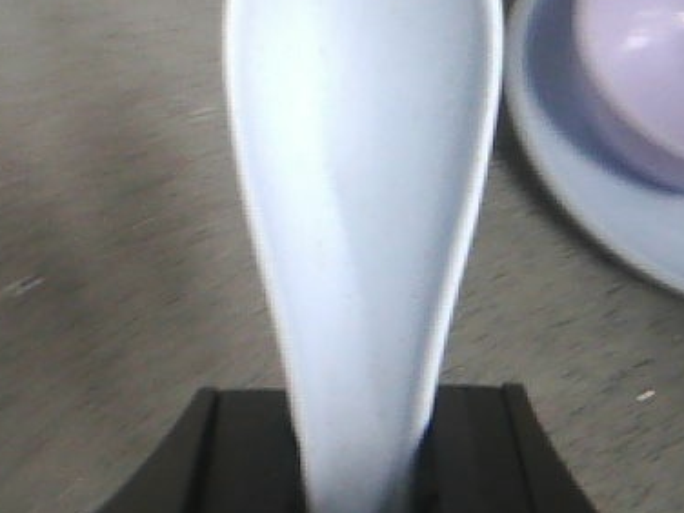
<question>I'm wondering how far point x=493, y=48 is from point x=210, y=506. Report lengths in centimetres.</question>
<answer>6 cm</answer>
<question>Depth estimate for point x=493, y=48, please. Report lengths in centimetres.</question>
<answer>11 cm</answer>
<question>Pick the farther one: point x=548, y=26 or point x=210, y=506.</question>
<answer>point x=548, y=26</answer>
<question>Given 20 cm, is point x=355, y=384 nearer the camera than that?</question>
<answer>yes</answer>
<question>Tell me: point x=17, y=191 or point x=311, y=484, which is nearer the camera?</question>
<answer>point x=311, y=484</answer>
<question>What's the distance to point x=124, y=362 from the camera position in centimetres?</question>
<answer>36 cm</answer>
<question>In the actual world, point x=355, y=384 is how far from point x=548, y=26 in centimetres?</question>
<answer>34 cm</answer>
